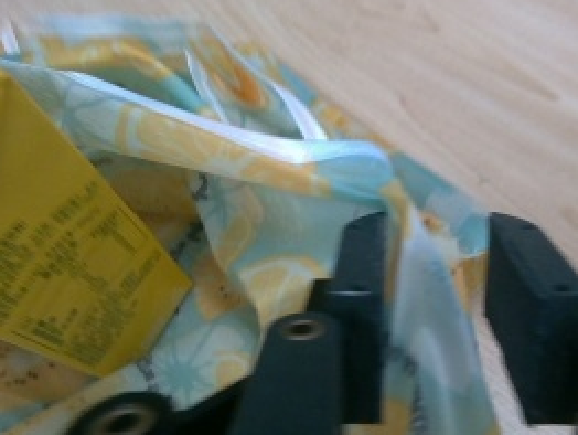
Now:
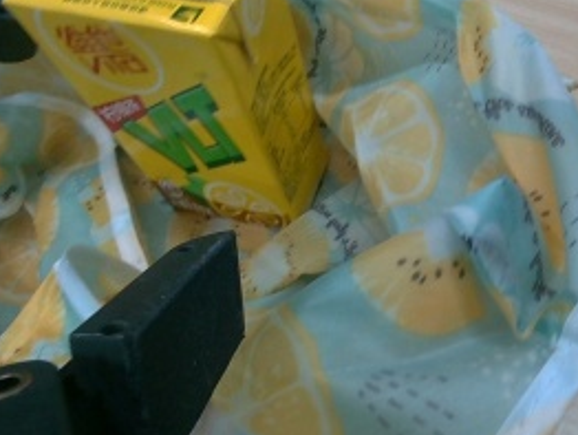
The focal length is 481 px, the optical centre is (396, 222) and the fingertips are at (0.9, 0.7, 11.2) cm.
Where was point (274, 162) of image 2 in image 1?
[49, 333]
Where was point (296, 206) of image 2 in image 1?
[109, 362]
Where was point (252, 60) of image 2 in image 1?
out of view
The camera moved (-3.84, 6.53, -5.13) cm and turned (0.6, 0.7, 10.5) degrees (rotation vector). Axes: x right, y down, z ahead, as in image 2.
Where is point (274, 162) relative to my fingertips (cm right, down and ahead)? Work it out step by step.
Match in image 1: (49, 333)
Lens distortion: small
With the camera's turn undone = (49, 333) rotated by (-0.6, -0.7, -10.5) degrees = (66, 402)
Shift in y = 402 - 162 = 240 px
Pixels from centre = 402 - 222 = 180 px
Depth = (focal length × move down - pixels from centre × move ahead) / shift = (481 × 6.53 - 180 × (-5.13)) / 240 = (3140.93 - (-923.4)) / 240 = 4064.33 / 240 = 16.9 cm
Right of the camera = (x - centre x) × depth / focal length = (274 - 396) × 16.9 / 481 = -4.3 cm
Down from the camera = (y - centre y) × depth / focal length = (162 - 222) × 16.9 / 481 = -2.1 cm
Offset = (right, down, depth) - fingertips = (-4.3, -2.1, 16.9) - (0.9, 0.7, 11.2) = (-5.2, -2.8, 5.7) cm
Would the fingertips close on that exact spot? no
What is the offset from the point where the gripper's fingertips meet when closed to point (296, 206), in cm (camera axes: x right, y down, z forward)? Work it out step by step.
Match in image 1: (109, 362)
Lens distortion: small
With the camera's turn undone = (109, 362) rotated by (-0.6, -0.7, -10.5) degrees = (131, 420)
Shift in y = 420 - 206 = 214 px
Pixels from centre = 420 - 222 = 198 px
Depth = (focal length × move down - pixels from centre × move ahead) / shift = (481 × 6.53 - 198 × (-5.13)) / 214 = (3140.93 - (-1015.74)) / 214 = 4156.67 / 214 = 19.4 cm
Right of the camera = (x - centre x) × depth / focal length = (296 - 396) × 19.4 / 481 = -4.0 cm
Down from the camera = (y - centre y) × depth / focal length = (206 - 222) × 19.4 / 481 = -0.6 cm
Offset = (right, down, depth) - fingertips = (-4.0, -0.6, 19.4) - (0.9, 0.7, 11.2) = (-4.9, -1.3, 8.2) cm
Would the fingertips close on that exact spot? no
